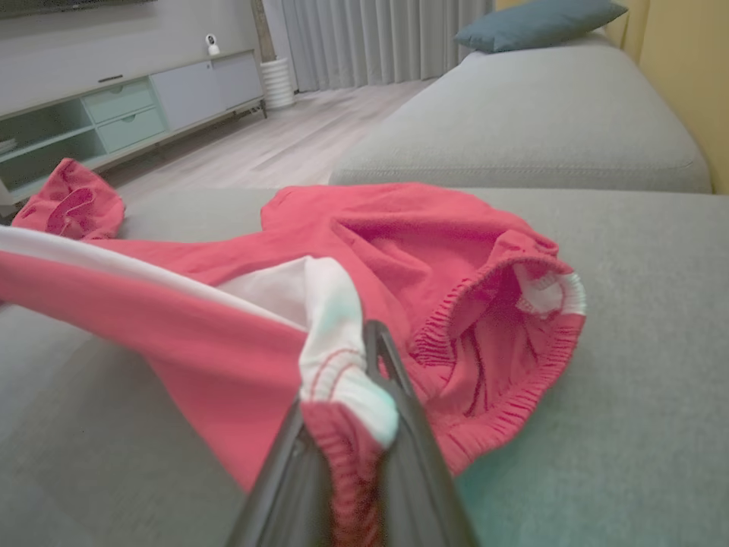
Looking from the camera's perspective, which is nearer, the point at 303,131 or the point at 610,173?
the point at 610,173

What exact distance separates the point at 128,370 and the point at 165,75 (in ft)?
8.538

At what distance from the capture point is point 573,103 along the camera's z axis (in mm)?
663

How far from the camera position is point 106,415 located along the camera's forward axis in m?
0.204

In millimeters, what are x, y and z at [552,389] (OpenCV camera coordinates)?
(85, 53, 168)

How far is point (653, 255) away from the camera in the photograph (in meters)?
0.237

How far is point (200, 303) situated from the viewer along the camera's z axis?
0.482 feet

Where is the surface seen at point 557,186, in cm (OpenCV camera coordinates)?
(25.7, -11.5, 51.5)

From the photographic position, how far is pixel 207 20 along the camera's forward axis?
287.8 cm

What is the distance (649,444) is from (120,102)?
2.592m

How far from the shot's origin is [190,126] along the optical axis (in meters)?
2.471

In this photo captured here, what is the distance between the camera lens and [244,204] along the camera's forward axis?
44.9cm

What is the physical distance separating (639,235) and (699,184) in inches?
12.84

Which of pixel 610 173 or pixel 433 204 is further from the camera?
pixel 610 173

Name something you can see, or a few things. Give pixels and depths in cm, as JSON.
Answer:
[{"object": "garment", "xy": [399, 235], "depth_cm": 25.0}, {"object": "elastic waistband", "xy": [352, 395], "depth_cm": 6.8}]

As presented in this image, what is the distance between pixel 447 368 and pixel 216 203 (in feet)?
1.330

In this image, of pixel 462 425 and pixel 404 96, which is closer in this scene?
pixel 462 425

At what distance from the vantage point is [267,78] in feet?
10.458
